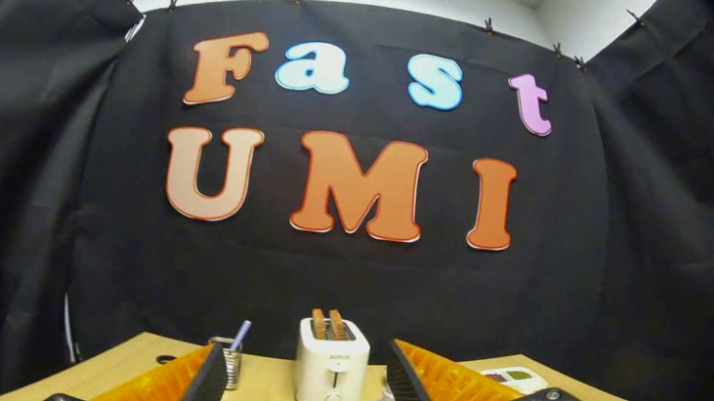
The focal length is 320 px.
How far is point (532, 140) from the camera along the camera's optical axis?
96.9cm

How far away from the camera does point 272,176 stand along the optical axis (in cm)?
80.3

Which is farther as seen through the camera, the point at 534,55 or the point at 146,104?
the point at 534,55

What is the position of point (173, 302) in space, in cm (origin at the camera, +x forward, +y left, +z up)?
(71.8, 48.7, -31.9)

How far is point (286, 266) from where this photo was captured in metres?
0.763

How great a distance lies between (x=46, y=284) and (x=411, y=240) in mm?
1027

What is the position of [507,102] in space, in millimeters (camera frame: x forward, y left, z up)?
(986, -536, 388)

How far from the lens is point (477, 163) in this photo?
0.904 m

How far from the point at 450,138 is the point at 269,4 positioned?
2.924ft

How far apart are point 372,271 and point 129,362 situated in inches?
24.64

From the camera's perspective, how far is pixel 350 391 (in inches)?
17.57

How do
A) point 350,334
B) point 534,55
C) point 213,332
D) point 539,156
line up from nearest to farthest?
point 350,334
point 213,332
point 539,156
point 534,55

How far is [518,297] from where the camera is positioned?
2.788ft

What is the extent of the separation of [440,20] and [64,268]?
1.648m

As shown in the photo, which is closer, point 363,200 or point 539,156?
point 363,200

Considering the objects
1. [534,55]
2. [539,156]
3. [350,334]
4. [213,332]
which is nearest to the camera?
[350,334]

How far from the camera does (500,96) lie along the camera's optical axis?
3.237 ft

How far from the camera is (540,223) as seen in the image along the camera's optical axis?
0.908 metres

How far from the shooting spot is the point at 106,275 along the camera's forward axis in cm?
67.6

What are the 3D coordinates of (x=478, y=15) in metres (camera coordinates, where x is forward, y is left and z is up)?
(1.446, -0.746, 1.212)

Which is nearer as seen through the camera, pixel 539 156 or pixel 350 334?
pixel 350 334

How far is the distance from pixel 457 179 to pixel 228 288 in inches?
27.87

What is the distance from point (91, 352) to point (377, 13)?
5.478 ft
